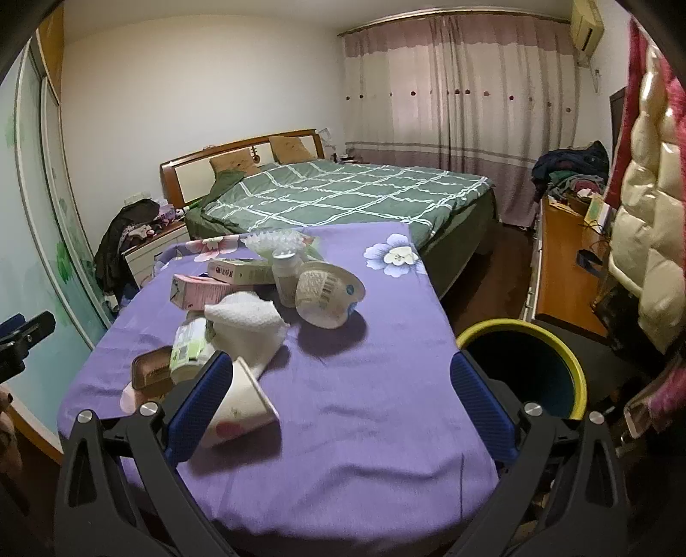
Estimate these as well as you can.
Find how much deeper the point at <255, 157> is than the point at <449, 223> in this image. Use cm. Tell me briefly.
The point at <255, 157> sits 122 cm further back.
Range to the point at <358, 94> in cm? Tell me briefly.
286 cm from the camera.
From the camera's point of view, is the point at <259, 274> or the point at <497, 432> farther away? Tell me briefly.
That's the point at <259, 274>.
